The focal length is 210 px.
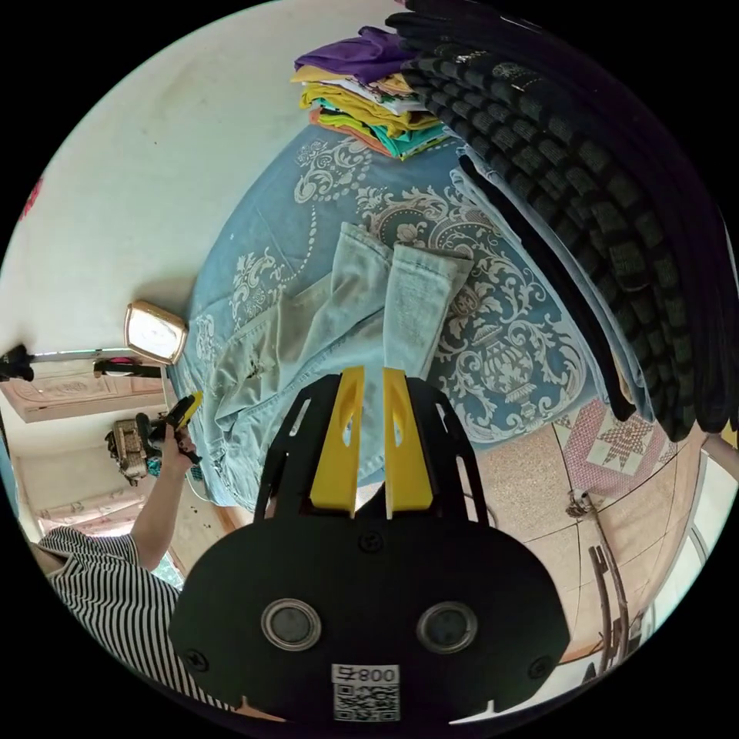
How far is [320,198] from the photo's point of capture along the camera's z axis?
366 millimetres

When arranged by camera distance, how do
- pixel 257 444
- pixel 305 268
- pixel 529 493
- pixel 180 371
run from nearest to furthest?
pixel 305 268 < pixel 257 444 < pixel 529 493 < pixel 180 371

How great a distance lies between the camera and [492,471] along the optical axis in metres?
0.740

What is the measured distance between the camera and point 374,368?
0.323 metres

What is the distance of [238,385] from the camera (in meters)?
0.523

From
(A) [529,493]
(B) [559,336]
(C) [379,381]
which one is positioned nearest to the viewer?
(B) [559,336]

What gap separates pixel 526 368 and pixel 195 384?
1.144 meters

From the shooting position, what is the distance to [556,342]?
0.207 m

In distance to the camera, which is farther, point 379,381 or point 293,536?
point 379,381

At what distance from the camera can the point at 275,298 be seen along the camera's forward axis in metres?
0.451

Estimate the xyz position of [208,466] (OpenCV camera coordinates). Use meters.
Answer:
(-0.793, 0.432, 0.820)

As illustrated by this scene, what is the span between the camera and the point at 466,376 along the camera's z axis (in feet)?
0.880

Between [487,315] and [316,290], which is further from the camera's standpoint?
[316,290]

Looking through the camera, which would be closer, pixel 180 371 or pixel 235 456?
pixel 235 456

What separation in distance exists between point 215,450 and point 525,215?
101.7cm

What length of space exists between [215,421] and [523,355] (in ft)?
2.577

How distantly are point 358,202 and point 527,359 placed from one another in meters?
0.386

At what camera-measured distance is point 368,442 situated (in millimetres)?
328

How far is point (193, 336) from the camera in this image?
0.768m

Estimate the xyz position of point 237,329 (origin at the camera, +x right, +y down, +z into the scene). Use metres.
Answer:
(-0.393, -0.140, 0.550)

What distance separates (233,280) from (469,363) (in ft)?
2.242

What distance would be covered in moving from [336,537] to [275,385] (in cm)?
46.4

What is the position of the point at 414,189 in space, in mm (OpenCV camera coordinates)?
(70, -308, 272)
